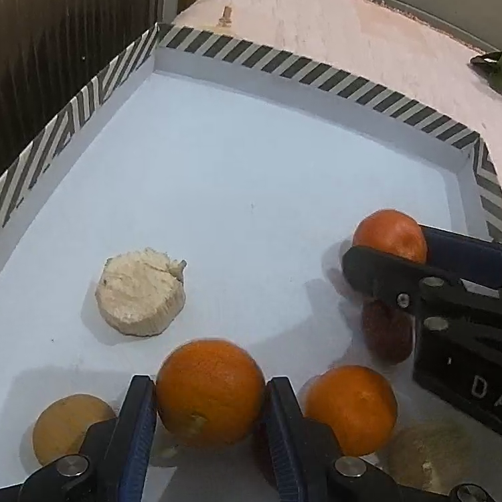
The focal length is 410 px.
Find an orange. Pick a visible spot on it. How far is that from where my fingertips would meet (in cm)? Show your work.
Where the fingertips would meet: pixel (207, 400), depth ≈ 13.1 cm
Orange: pixel (211, 385), depth ≈ 10.3 cm
Forward = object depth - fingertip depth = 10.3 - 13.1 = -2.8 cm
Right of the fingertips ≈ 0.1 cm
Down from the fingertips ≈ -1.1 cm
Distance = √(forward² + right² + down²) = √((-2.8)² + 0.1² + (-1.1)²) = 3.0 cm
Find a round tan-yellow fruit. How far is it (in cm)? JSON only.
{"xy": [59, 430], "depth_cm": 10.7}
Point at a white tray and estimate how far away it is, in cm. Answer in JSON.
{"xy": [241, 158], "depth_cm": 21.1}
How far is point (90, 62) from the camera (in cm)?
46.2
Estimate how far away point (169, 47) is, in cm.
23.0
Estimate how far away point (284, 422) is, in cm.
9.7
